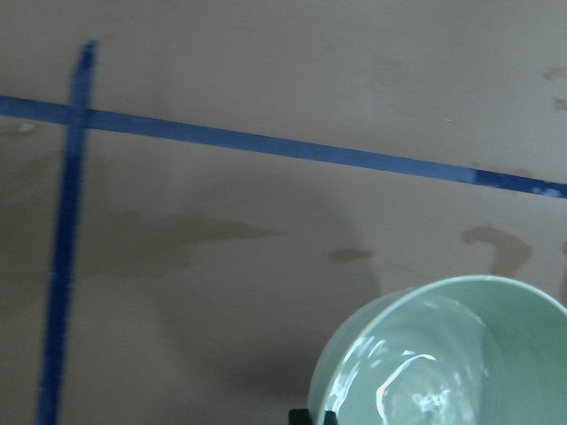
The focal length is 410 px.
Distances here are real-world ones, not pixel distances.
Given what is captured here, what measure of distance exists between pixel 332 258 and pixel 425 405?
0.088 metres

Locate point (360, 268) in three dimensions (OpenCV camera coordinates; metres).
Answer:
(0.044, 0.031, 0.240)

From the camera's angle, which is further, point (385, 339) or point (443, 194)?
point (443, 194)

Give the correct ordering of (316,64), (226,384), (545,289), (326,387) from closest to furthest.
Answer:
(326,387), (226,384), (316,64), (545,289)

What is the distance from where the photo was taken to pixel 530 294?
0.179 metres

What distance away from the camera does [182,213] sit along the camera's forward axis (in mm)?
217

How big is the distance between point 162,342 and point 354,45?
0.657ft

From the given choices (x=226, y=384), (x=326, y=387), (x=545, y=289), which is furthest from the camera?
(x=545, y=289)

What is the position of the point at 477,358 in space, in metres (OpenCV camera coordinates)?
(0.099, 0.073, 0.210)

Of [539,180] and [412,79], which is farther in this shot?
[539,180]

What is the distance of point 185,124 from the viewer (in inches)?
8.66

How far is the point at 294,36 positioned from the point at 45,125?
0.141m

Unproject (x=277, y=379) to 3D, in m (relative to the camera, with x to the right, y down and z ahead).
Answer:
(-0.003, 0.090, 0.226)

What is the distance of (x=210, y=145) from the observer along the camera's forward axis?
22.3 cm

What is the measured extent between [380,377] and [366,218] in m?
0.088

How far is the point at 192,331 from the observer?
0.216 metres

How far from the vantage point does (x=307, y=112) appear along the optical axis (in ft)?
0.778

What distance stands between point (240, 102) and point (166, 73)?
41 mm

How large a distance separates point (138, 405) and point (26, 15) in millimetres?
203

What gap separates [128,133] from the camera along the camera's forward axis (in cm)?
21.3

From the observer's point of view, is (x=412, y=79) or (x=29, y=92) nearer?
(x=29, y=92)

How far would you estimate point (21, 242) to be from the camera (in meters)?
0.199

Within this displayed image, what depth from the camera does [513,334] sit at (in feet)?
0.647
